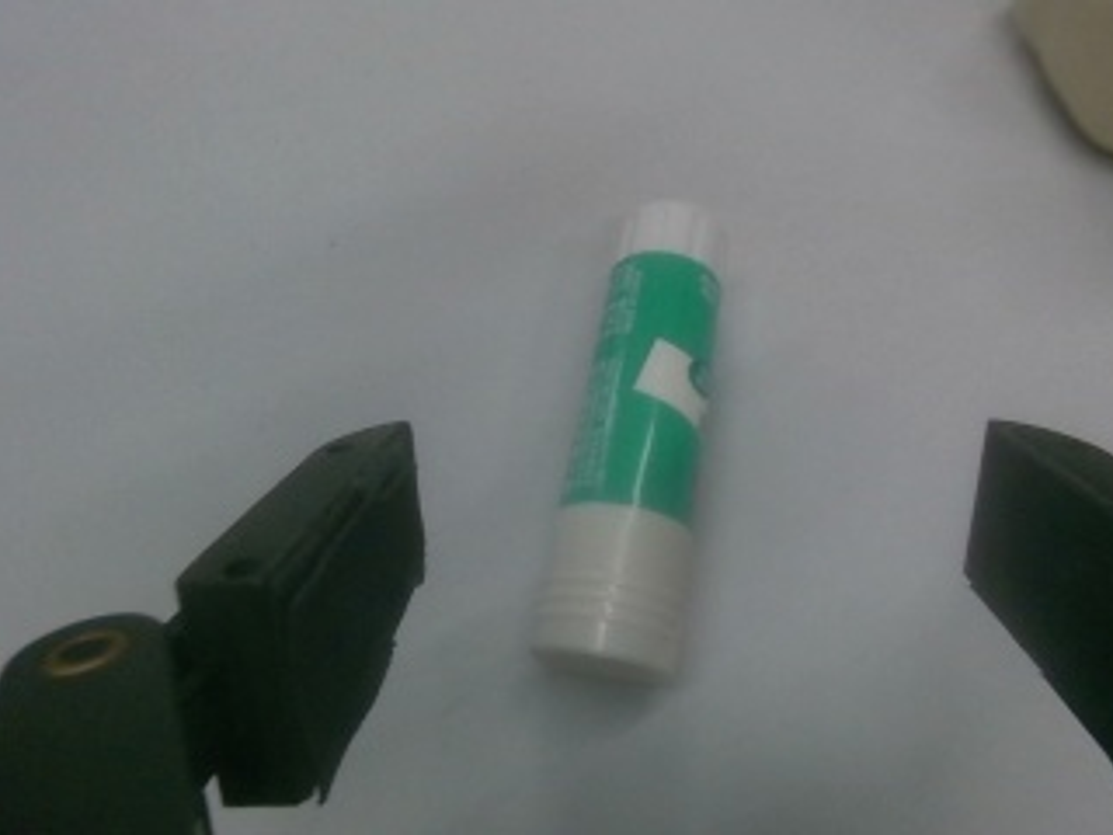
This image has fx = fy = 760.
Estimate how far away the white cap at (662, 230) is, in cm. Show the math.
Physical size ≈ 2.1 cm
Edge pixels: (627, 225), (720, 239)
Size in pixels = √((720 − 627)² + (239 − 225)²) = 94 px
Distance = focal length × physical size / size in pixels = 760 × 2.1 / 94 = 17.0 cm
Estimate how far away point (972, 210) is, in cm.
20.4
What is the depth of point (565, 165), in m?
0.197
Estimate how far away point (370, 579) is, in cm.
8.1
